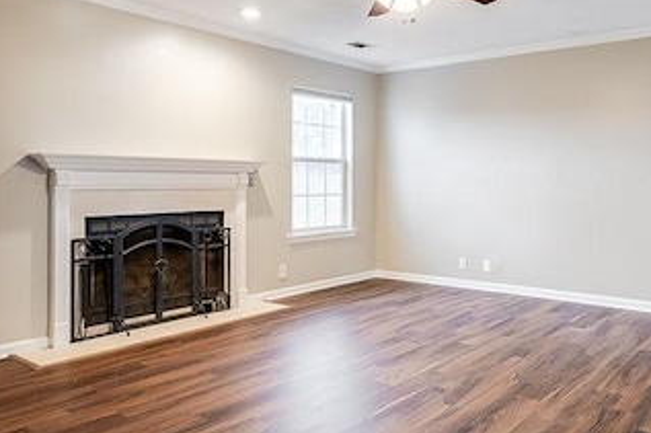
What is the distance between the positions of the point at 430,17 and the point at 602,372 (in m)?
3.08

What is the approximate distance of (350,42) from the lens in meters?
5.70

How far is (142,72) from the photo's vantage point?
490 cm

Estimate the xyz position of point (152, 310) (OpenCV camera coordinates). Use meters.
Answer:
(-1.35, 0.75, 5.00)

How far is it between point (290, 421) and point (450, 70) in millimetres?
4536

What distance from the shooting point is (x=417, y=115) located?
21.7 feet

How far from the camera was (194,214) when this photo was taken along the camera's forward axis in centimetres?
523

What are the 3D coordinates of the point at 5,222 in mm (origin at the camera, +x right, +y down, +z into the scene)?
(-2123, 23, 4294)

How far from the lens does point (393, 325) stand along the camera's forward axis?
4.75 m

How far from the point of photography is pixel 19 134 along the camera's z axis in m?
4.32

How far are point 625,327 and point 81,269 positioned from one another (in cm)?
423

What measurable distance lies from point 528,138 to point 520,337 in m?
2.31

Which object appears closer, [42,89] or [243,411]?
[243,411]

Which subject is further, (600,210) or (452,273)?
(452,273)

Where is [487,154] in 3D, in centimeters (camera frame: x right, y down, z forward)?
(177, -67, 604)

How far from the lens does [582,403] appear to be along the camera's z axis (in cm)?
301

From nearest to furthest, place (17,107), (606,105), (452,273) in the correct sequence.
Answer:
(17,107) < (606,105) < (452,273)

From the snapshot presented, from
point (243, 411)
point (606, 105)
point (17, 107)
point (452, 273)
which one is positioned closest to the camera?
point (243, 411)

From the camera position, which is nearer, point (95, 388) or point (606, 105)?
point (95, 388)

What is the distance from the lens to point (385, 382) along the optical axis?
11.3 ft

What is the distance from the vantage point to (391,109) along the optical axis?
22.6 ft

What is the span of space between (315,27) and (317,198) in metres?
1.98

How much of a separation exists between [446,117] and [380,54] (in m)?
1.02
